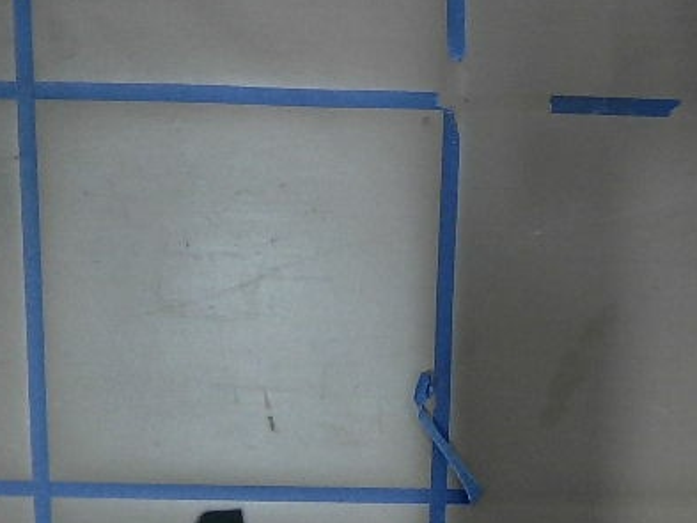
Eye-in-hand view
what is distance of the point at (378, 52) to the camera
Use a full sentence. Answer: The point at (378, 52) lies at roughly 0.454 m from the camera.
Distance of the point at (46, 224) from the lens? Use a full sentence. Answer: The depth of the point at (46, 224) is 0.491 m.
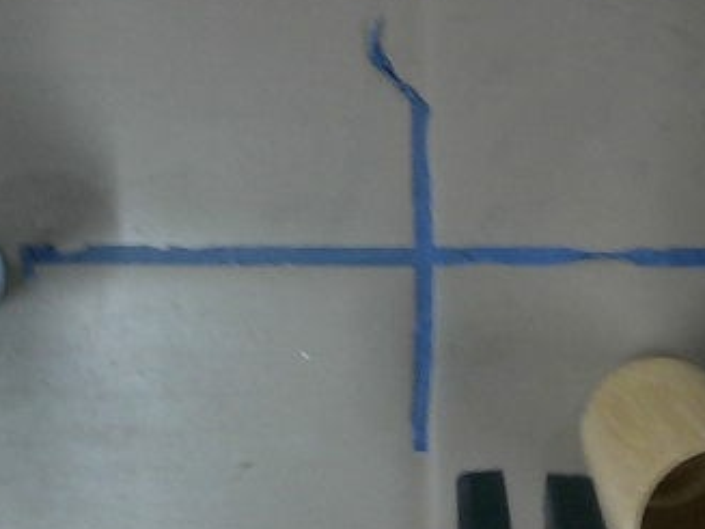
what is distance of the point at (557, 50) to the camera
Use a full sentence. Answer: The point at (557, 50) lies at roughly 0.484 m from the camera.
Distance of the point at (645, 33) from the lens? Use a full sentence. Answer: The depth of the point at (645, 33) is 0.478 m.
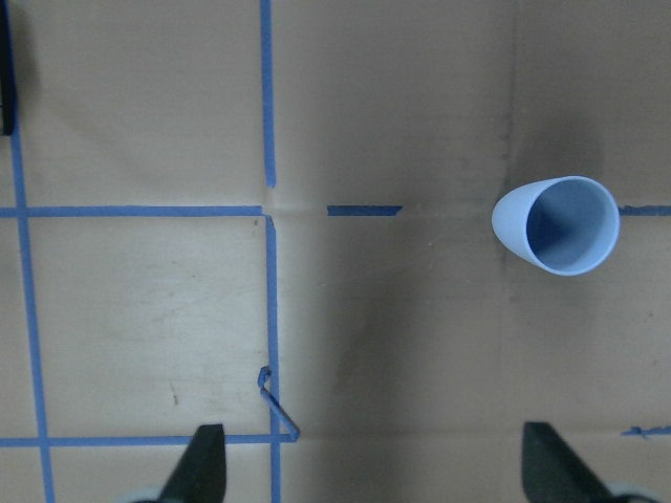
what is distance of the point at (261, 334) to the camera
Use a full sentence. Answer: The point at (261, 334) lies at roughly 0.491 m from the camera.
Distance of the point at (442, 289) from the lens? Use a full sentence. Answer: The depth of the point at (442, 289) is 0.490 m.
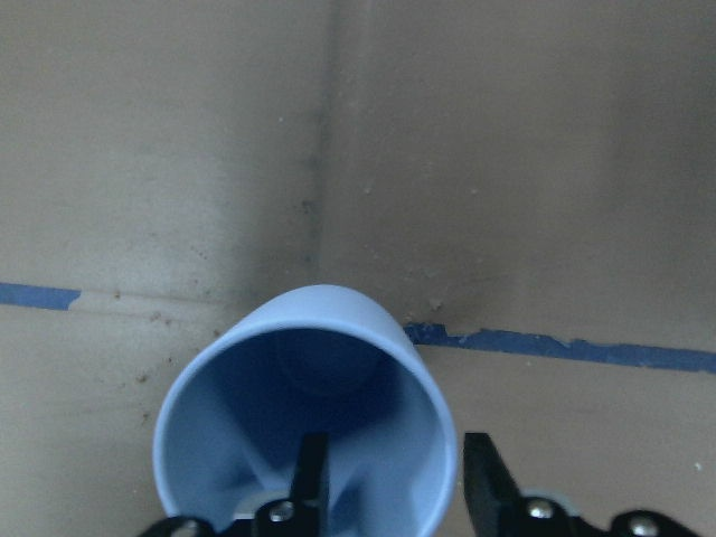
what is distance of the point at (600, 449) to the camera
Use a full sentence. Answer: The point at (600, 449) lies at roughly 0.241 m from the camera.
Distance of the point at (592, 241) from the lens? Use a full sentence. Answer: The depth of the point at (592, 241) is 0.226 m.
